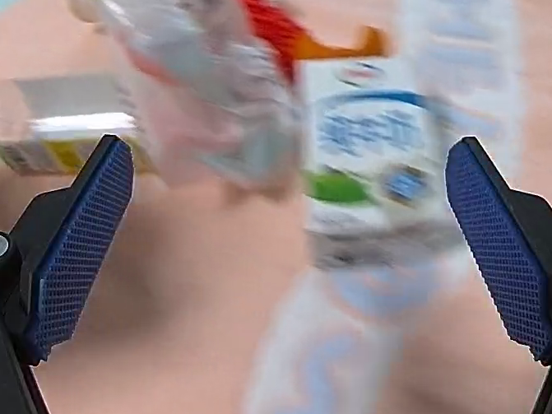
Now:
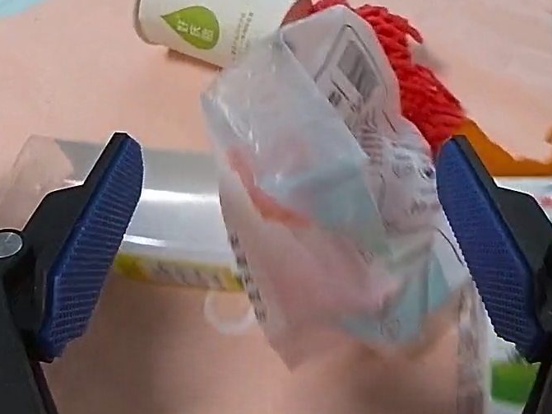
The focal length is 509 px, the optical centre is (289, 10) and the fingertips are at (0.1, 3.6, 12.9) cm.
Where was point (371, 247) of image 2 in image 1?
[215, 97]
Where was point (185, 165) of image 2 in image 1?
[103, 81]
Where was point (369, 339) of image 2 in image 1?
[229, 174]
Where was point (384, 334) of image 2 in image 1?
[241, 172]
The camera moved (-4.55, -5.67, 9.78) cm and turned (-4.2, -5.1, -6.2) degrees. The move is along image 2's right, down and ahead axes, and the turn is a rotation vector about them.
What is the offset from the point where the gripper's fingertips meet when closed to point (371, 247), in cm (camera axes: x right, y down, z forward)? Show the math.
Same point in image 1: (215, 97)
Lens distortion: too large to triangulate
Depth ≈ 15.5 cm
Right of the camera ≈ 2.7 cm
Down from the camera ≈ 7.9 cm
From the fingertips = (right, down, depth) - fingertips = (2.7, 7.9, 15.5) - (0.1, 3.6, 12.9) = (2.6, 4.3, 2.6) cm
Would the fingertips close on that exact spot? no
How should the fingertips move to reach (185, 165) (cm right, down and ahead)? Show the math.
Same point in image 1: (103, 81)
Lens distortion: small
With the camera's turn undone = (103, 81) rotated by (4.2, 5.1, 6.2) degrees = (149, 25)
Shift in y = 25 - 165 = -140 px
Pixels from centre = 25 - 10 = 15 px
Depth = (focal length × move down - pixels from centre × move ahead) / shift = (509 × (-5.67) - 15 × 9.78) / (-140) = (-2886.03 - 146.7) / (-140) = -3032.73 / (-140) = 21.7 cm
Right of the camera ≈ -4.6 cm
Down from the camera ≈ 6.9 cm
From the fingertips = (right, down, depth) - fingertips = (-4.6, 6.9, 21.7) - (0.1, 3.6, 12.9) = (-4.7, 3.3, 8.8) cm
Would the fingertips close on that exact spot? no
